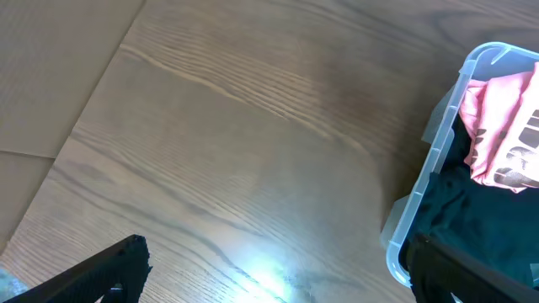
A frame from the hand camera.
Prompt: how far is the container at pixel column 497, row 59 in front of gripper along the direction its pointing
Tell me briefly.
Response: 0.257 meters along the approach axis.

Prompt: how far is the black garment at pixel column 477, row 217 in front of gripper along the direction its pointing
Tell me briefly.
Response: 0.147 meters along the approach axis.

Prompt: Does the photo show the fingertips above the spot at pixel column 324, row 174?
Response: No.

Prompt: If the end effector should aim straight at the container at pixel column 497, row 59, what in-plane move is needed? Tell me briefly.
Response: 0.260 meters right and 0.031 meters up, roughly.

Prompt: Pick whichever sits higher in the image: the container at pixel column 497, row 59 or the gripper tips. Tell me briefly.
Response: The container at pixel column 497, row 59 is higher in the image.

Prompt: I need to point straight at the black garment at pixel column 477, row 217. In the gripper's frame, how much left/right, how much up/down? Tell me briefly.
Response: Go 0.210 meters right and 0.109 meters down.

